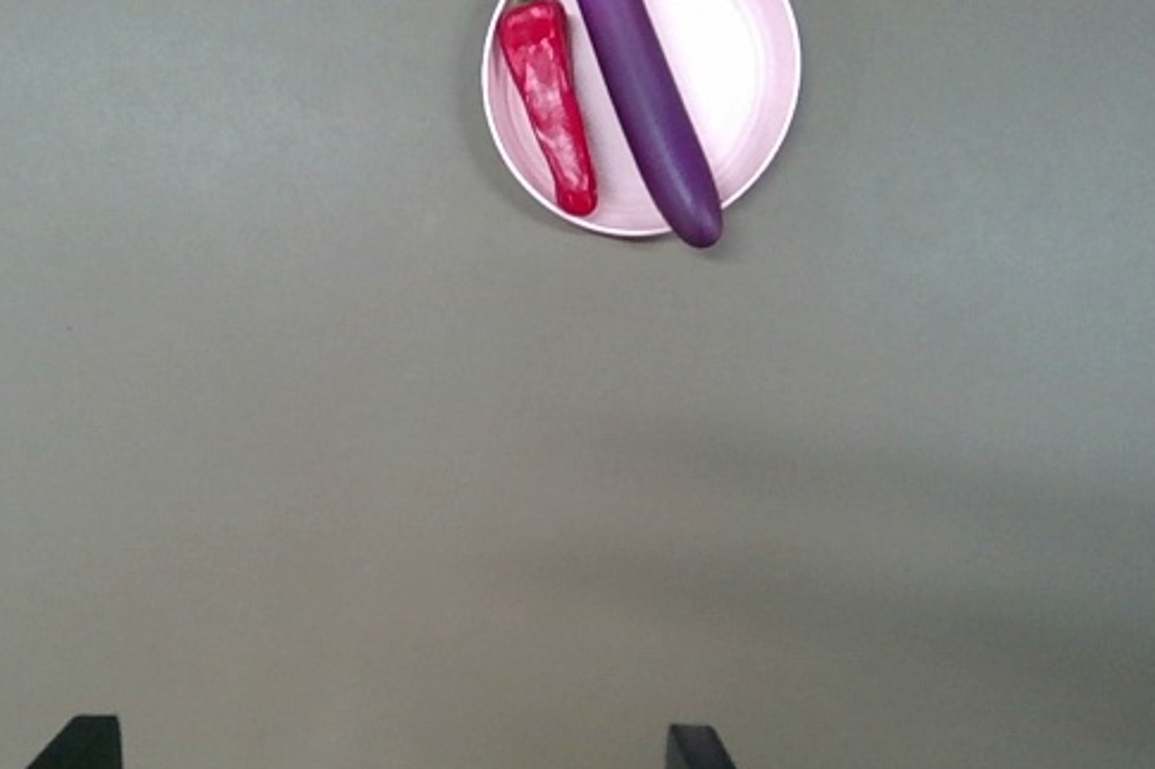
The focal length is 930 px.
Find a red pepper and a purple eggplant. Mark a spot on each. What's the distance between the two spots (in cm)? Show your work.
Red pepper: at (532, 27), depth ≈ 56.6 cm
Purple eggplant: at (632, 63), depth ≈ 54.5 cm
Difference across the image ≈ 6.5 cm
Depth difference = 56.6 − 54.5 = 2.1 cm
Distance = √(difference across the image² + depth difference²) = √(6.5² + 2.1²) = 6.8 cm
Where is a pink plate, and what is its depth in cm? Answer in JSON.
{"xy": [718, 1], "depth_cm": 58.4}
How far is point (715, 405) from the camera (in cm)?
63.7
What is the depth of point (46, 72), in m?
0.618
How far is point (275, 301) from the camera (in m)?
0.639
